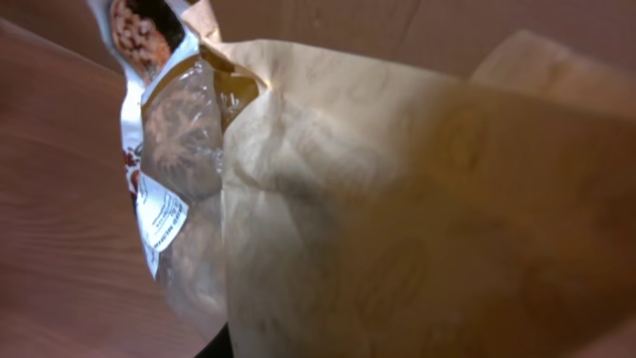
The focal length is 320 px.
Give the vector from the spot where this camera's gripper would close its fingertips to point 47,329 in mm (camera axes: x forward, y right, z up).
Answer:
(280, -314, -143)

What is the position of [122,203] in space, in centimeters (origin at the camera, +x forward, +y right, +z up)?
(46.2, -27.8, -3.7)

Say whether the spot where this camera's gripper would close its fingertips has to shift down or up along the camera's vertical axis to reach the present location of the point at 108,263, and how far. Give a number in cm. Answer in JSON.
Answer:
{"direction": "down", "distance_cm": 7.7}

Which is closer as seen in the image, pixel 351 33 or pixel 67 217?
pixel 351 33

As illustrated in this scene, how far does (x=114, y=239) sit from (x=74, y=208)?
0.263ft

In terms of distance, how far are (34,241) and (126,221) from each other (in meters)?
0.113

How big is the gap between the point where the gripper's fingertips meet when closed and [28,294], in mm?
471

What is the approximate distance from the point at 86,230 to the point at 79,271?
0.188 feet

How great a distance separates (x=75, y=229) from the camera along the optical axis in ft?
1.429

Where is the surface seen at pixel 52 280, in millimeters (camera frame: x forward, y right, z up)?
(401, -330, -130)

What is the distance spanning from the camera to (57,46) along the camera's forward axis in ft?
1.980

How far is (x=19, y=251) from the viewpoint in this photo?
16.29 inches

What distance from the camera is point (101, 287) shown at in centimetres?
40.3

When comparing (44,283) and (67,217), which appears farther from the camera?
(67,217)

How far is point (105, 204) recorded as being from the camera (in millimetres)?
458

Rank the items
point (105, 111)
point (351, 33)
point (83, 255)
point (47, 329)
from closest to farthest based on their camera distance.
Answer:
point (351, 33)
point (47, 329)
point (83, 255)
point (105, 111)

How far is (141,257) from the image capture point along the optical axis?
42.6 cm

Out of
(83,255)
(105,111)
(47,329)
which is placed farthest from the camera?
(105,111)

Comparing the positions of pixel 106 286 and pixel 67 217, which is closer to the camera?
pixel 106 286

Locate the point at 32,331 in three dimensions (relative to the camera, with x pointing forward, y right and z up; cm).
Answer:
(37.2, -32.9, -17.9)

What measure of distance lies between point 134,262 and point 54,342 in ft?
0.375

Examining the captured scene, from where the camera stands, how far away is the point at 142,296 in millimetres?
403

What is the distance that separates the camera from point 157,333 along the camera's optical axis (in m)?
0.384

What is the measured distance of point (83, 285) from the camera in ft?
1.319

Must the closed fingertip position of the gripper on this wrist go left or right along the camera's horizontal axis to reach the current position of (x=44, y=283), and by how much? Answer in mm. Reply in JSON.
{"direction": "left", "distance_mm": 337}

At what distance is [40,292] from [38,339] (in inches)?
2.14

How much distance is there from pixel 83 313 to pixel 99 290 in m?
0.029
